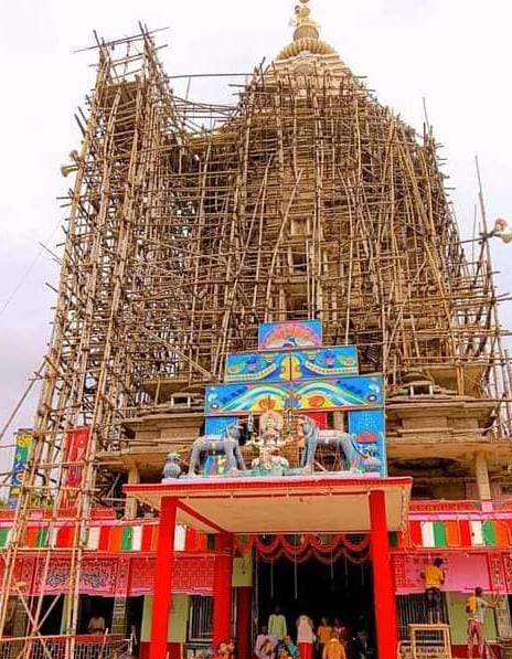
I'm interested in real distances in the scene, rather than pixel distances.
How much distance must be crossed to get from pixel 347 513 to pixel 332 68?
23610mm

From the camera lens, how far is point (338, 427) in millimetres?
18546

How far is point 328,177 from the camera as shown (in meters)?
25.1

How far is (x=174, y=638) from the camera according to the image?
16.2m

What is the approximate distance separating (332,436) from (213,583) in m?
5.49

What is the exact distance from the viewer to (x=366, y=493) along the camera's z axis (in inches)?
449

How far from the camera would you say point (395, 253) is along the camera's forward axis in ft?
72.5

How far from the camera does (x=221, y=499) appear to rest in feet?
39.3

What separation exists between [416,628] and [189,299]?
13.4 m

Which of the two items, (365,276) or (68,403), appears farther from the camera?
(365,276)

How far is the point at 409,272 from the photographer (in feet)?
80.0

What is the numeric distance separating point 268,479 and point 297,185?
15.9 metres

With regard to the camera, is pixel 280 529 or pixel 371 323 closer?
pixel 280 529

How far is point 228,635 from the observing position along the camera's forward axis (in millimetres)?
14437

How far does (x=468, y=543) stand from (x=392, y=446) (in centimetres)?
386

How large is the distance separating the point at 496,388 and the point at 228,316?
839 cm

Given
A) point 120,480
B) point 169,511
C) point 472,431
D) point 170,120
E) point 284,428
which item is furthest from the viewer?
point 170,120

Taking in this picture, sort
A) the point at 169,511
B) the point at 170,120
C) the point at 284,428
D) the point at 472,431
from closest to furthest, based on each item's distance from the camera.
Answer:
the point at 169,511, the point at 284,428, the point at 472,431, the point at 170,120

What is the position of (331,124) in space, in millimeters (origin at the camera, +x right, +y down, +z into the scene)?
(2862, -7774, 25405)

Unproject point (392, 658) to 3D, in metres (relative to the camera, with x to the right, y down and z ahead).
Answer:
(2.03, 4.91, 10.04)

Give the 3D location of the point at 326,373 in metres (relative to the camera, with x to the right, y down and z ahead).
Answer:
(1.92, 1.21, 18.39)

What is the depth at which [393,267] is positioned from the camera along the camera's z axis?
22.2m

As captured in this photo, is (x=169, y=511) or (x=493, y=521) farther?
(x=493, y=521)
